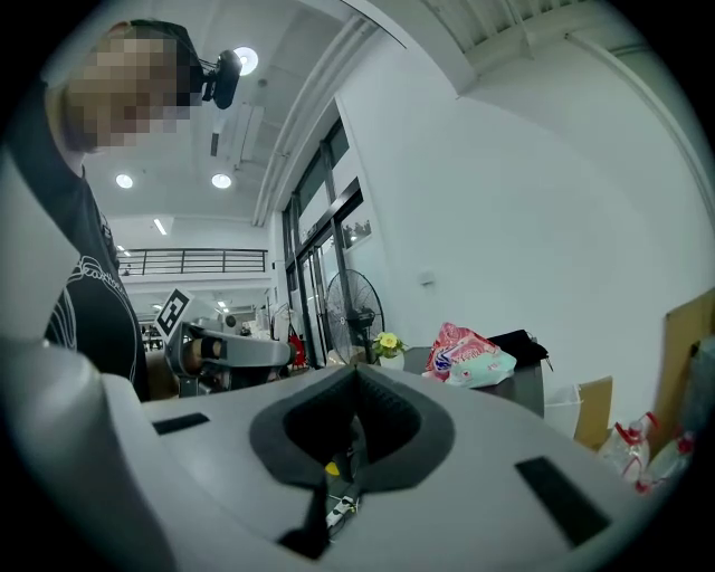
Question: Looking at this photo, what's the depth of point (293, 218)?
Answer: approximately 3.990 meters

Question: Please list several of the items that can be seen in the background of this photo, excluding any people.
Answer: Fan, yellow flowers, plastic bag, railing

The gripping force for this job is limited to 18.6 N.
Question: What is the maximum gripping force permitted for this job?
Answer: 18.6 N

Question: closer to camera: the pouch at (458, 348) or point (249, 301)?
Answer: the pouch at (458, 348)

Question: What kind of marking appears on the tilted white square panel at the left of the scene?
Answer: It bears a black-and-white fiducial marker made of blocky square shapes.

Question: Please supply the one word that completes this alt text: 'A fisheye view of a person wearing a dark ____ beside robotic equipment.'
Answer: Shirt

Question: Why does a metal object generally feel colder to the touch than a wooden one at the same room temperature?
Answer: Metal conducts heat away from the skin more quickly than wood does.

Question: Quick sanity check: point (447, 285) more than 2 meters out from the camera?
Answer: no

